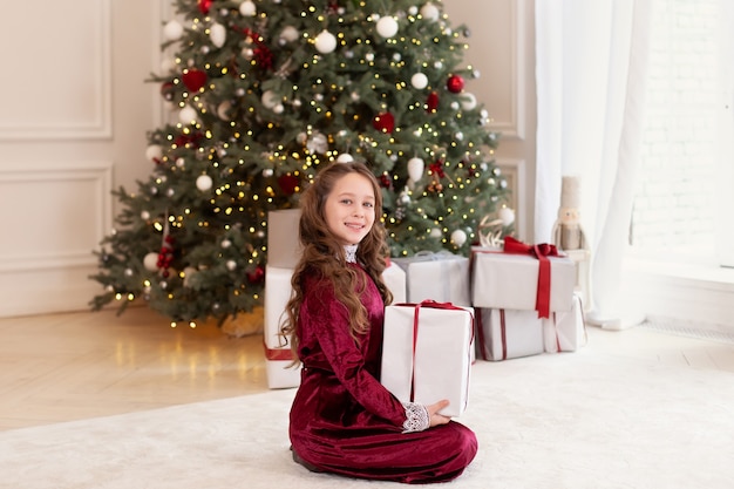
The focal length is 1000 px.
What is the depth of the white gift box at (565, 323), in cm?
451.2
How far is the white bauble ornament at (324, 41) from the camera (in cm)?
446.1
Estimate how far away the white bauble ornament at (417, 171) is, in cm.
457.4
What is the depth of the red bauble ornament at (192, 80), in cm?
476.2
